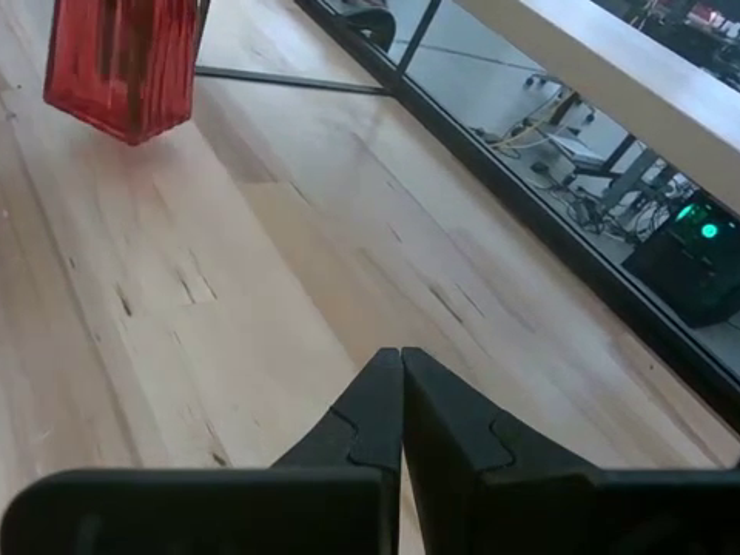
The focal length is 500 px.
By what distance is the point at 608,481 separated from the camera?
0.036m

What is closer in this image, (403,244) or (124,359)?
(124,359)

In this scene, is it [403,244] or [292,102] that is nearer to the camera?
[403,244]

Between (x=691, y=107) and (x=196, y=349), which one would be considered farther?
(x=196, y=349)

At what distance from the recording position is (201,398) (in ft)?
0.598

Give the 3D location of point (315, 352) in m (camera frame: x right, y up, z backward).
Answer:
(-0.024, -0.033, -0.221)

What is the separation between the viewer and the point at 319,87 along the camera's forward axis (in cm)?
43.0

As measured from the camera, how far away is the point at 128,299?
199mm

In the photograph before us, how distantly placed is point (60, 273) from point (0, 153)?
79 mm

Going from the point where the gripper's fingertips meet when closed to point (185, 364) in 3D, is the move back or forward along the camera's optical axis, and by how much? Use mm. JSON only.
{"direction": "forward", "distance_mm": 80}

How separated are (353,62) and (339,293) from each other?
0.342 m

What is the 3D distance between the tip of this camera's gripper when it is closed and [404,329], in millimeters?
149

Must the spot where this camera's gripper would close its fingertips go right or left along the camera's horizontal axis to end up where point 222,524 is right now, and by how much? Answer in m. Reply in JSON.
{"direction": "left", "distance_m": 0.017}

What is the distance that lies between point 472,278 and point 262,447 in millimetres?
184

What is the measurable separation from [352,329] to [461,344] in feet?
0.212

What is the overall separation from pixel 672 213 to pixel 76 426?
2.931m

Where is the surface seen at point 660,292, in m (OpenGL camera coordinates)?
(1.459, -0.074, -2.566)

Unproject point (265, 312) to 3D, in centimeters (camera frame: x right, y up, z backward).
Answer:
(-4.7, -1.6, -22.6)

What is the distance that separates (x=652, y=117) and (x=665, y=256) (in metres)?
2.761

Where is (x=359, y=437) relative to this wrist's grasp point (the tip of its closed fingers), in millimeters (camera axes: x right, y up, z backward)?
(-8, -2, 43)

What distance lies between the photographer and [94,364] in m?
0.174

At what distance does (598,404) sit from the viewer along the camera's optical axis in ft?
0.922

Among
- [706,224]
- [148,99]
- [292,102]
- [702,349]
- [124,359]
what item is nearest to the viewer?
[124,359]

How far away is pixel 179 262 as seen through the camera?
0.733 feet

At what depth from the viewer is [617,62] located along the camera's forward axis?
0.536 ft

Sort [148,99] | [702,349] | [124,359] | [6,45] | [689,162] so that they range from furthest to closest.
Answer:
1. [702,349]
2. [6,45]
3. [148,99]
4. [124,359]
5. [689,162]

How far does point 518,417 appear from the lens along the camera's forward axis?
248mm
